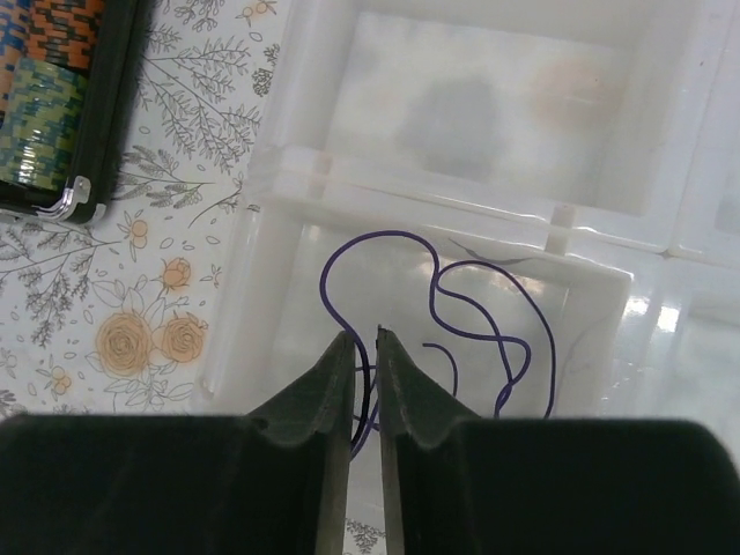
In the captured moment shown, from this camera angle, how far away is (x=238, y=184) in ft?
0.873

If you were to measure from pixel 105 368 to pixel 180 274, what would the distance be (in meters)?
0.077

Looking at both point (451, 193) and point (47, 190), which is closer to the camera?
point (451, 193)

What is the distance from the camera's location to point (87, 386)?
281 millimetres

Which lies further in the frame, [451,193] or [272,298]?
[272,298]

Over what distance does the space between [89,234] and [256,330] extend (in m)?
0.139

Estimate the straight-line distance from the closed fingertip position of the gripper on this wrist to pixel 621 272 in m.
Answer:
0.088

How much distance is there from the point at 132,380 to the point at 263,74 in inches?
7.89

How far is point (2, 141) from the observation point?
24.3 cm

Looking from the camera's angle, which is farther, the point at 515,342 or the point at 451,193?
the point at 515,342

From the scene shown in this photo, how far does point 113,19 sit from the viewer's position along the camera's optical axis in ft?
0.832

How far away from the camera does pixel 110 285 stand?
11.05 inches

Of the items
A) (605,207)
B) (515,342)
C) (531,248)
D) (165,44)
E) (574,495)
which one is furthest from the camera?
(165,44)

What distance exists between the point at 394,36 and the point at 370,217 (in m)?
0.135

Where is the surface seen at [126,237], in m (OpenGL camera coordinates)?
(-0.151, 0.028, -0.280)

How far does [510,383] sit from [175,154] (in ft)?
0.767

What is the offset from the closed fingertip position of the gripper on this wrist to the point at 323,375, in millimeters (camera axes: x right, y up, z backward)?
(-9, -2, 46)

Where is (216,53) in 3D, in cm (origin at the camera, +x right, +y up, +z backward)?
(-9.3, 13.8, -27.2)

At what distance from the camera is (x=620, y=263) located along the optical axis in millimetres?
151

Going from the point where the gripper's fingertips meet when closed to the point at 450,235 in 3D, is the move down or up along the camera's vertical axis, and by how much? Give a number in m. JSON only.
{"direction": "up", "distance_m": 0.036}

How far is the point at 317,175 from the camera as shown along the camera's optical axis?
173 mm

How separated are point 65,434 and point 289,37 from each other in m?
0.226

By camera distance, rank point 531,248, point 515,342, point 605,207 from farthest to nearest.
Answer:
point 515,342 → point 605,207 → point 531,248

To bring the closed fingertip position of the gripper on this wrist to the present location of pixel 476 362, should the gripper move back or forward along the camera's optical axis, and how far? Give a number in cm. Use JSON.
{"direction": "forward", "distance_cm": 8.4}

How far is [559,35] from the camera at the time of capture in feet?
0.744

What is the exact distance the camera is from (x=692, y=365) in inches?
8.43

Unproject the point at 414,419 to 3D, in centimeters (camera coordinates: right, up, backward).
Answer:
(0.8, -2.3, -7.8)
